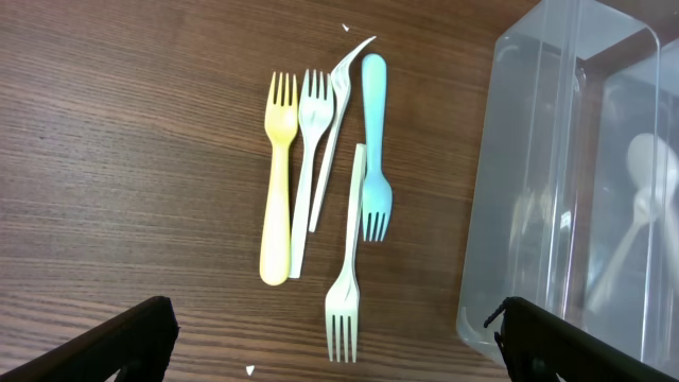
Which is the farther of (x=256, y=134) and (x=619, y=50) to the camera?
(x=619, y=50)

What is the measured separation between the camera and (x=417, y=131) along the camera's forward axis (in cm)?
30.3

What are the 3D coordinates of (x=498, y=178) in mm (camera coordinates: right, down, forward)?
(137, -11, 297)

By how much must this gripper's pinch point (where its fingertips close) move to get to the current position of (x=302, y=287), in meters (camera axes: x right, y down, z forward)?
(-0.027, 0.039, 0.166)

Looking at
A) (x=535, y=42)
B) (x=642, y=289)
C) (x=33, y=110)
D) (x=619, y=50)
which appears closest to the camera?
(x=33, y=110)

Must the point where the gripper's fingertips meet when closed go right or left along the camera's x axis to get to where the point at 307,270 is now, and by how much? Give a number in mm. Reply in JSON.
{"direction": "left", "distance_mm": 24}

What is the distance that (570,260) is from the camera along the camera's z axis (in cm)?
32.9

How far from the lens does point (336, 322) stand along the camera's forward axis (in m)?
0.262

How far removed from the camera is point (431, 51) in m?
0.317

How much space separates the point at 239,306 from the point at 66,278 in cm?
11.2

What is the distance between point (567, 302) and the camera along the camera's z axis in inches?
12.69

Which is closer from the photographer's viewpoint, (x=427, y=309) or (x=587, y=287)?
(x=427, y=309)

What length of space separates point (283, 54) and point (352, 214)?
0.465ft

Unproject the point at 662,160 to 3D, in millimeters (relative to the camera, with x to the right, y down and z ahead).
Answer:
(341, -33, 360)

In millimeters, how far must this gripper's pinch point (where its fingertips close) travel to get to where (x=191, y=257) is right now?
182

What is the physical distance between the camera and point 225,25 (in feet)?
0.887

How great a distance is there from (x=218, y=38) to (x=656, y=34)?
37.5 cm

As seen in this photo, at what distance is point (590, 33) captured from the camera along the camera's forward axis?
0.313 m

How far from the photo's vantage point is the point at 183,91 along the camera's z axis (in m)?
0.256

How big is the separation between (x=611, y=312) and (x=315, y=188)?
31.6 cm

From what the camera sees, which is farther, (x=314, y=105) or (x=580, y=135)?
(x=580, y=135)

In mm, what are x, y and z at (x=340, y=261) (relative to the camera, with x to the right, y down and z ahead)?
(0, 55, 271)

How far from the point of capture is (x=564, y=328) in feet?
0.238

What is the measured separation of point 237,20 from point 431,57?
17.2cm

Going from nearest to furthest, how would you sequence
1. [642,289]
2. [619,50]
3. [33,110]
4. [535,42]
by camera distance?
[33,110] → [535,42] → [619,50] → [642,289]

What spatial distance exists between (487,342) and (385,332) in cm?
9.0

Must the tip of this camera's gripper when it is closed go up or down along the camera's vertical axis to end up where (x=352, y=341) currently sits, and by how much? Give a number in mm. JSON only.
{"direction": "down", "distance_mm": 81}
